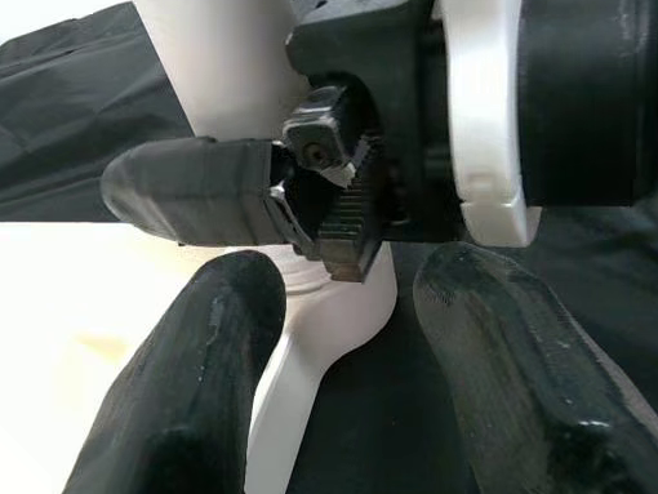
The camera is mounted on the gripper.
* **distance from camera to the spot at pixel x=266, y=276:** 10 cm
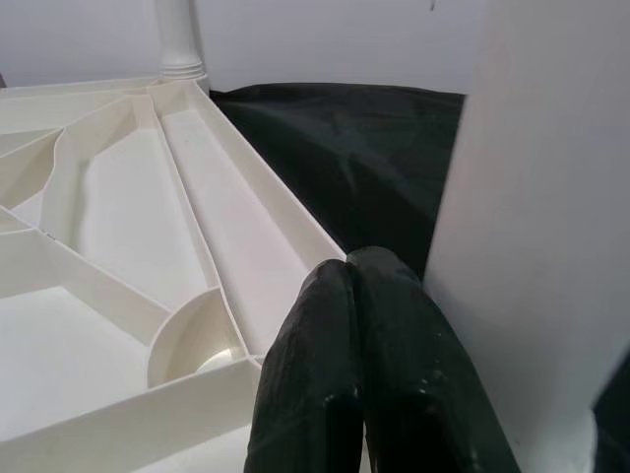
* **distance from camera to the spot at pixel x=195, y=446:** 11 cm
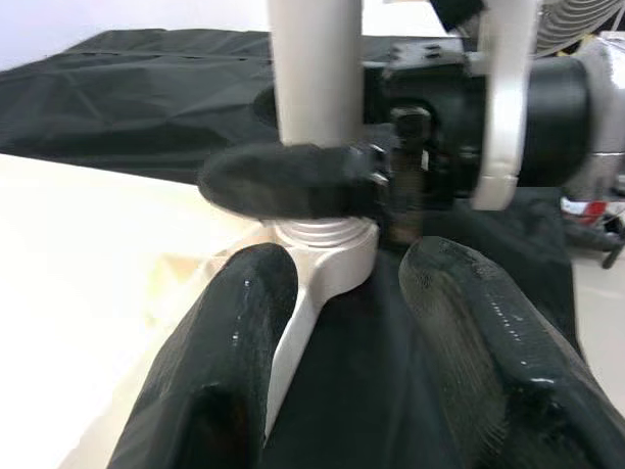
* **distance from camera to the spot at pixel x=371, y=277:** 26 cm
